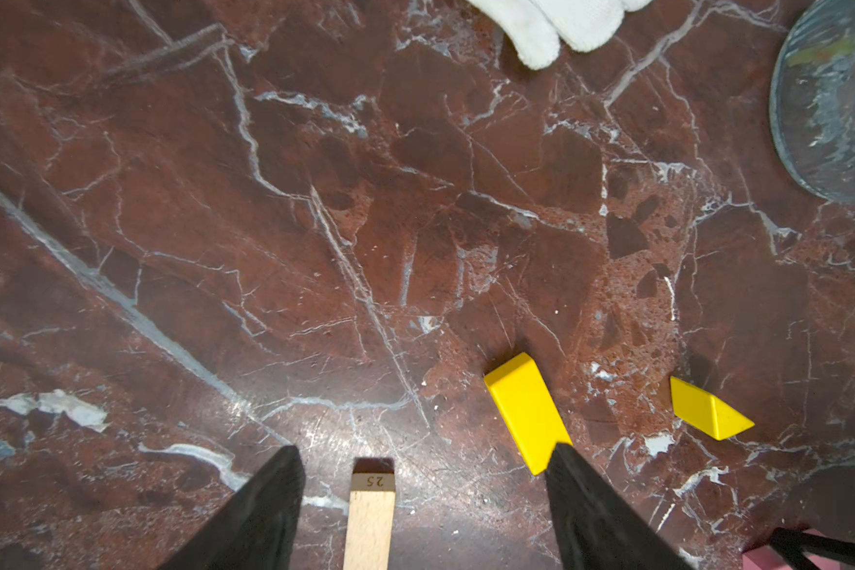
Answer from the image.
Operator: To have a horizontal scan of the image reach the tan brick at 370,511 before the yellow brick at 522,405, should it begin at the right or left edge?
[a] left [b] right
Robot: [a]
Operator: Which way would a fan aimed from the tan brick at 370,511 at the yellow brick at 522,405 push the air, left or right as seen by the camera?
[a] left [b] right
Robot: [b]
